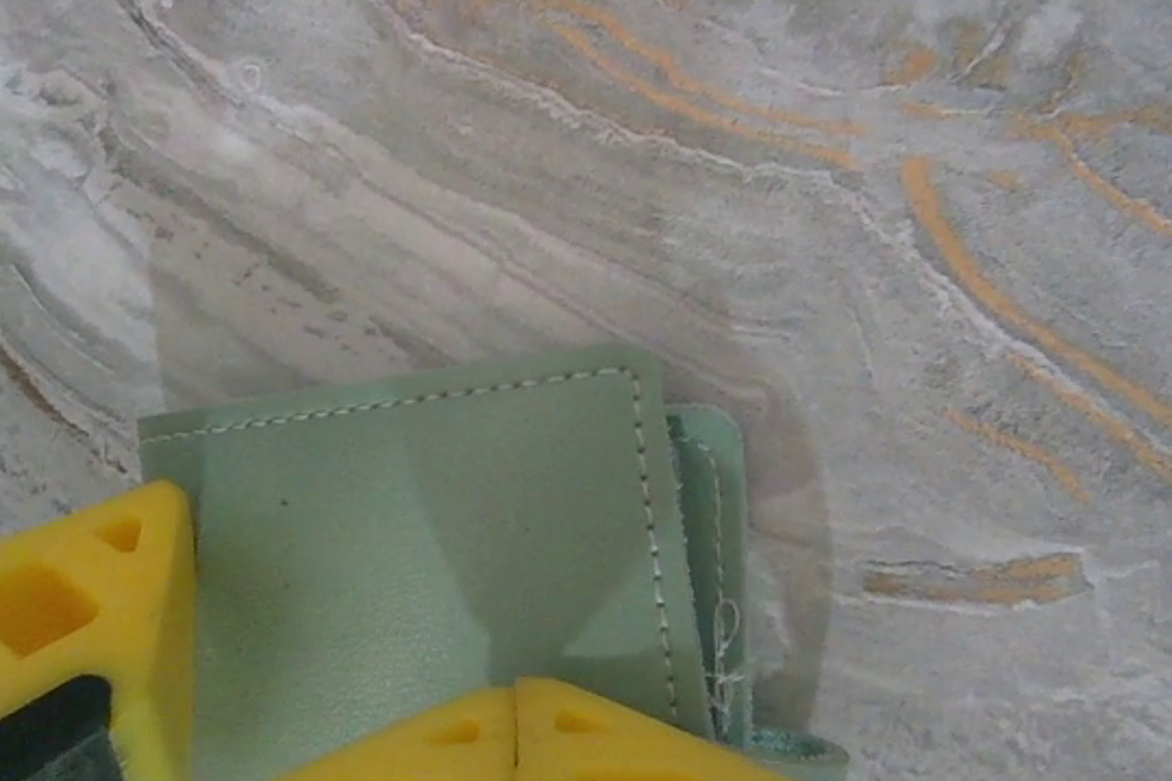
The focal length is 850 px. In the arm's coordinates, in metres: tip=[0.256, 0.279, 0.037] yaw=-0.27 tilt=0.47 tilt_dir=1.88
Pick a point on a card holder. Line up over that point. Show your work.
Card holder: pixel (438, 536)
Going straight down, the gripper lands at: (558, 659)
Gap right in the image ≈ -0.011 m
Gap up in the image ≈ 0.019 m
Image right, in the arm's axes = (cos(yaw), sin(yaw)) = (cos(-0.27), sin(-0.27)) = (0.964, -0.267)
Image up, in the arm's axes = (-sin(yaw), cos(yaw)) = (0.267, 0.964)
Move = gap right × image right + gap up × image up = -0.011 × (0.964, -0.267) + 0.019 × (0.267, 0.964) = (-0.006, 0.021) m
Target = tip + move = (0.256, 0.279) + (-0.006, 0.021) = (0.250, 0.300) m
Length of the move = √((-0.006)² + 0.021²) = 0.022 m
Lined up before the move (within 0.02 m)? 0.022 ≥ 0.02, so no
